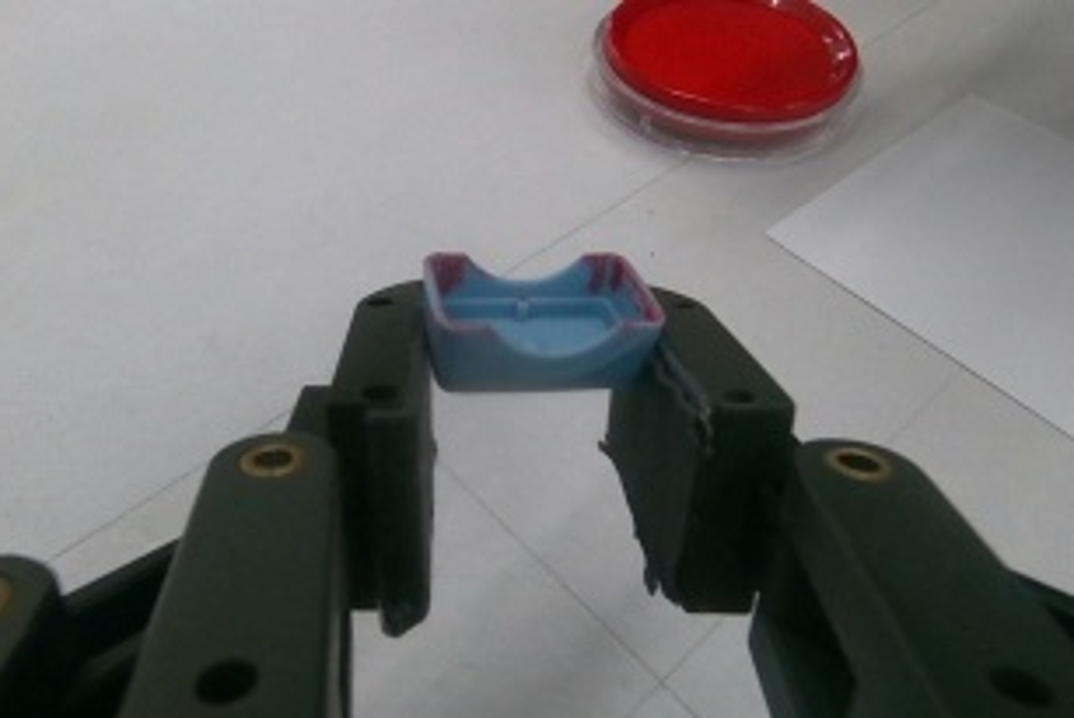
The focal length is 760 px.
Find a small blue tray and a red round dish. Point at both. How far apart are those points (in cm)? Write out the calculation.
Small blue tray: at (557, 334), depth ≈ 7.8 cm
Red round dish: at (725, 61), depth ≈ 22.8 cm
Offset across the image ≈ 12.0 cm
Depth offset = 22.8 − 7.8 = 15.0 cm
Straight-line distance = √(offset across the image² + depth offset²) = √(12.0² + 15.0²) = 19.2 cm
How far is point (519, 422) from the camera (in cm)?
16.6
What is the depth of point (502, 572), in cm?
14.5
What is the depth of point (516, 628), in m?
0.139
